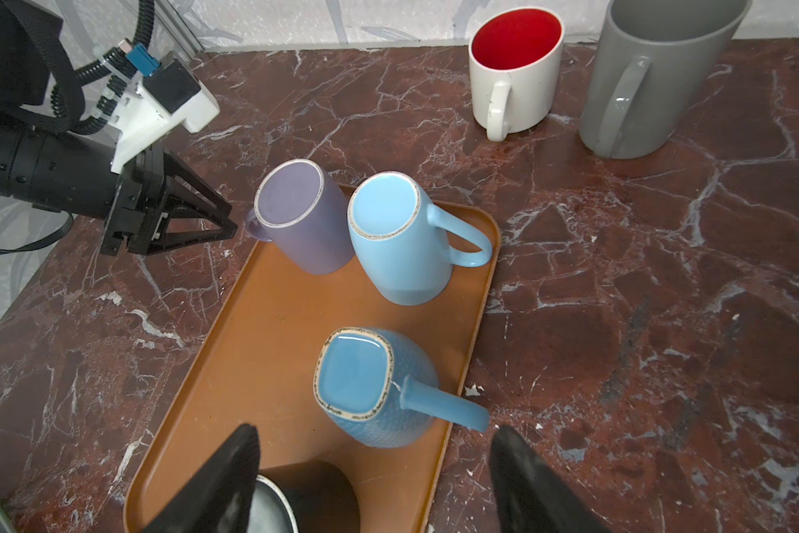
If I put my fingers on the right side of the lilac ceramic mug near 298,215, from the camera's view, are they between the lilac ceramic mug near 298,215 and the white ceramic mug near 514,49?
yes
To swap the places of the white ceramic mug near 514,49 and the lilac ceramic mug near 298,215, which way in the image must the white ceramic mug near 514,49 move, right or left?
left
If you index the photo as a matrix with rows counted from the top, does the white ceramic mug near 514,49 sit in an earlier row than the lilac ceramic mug near 298,215?
yes
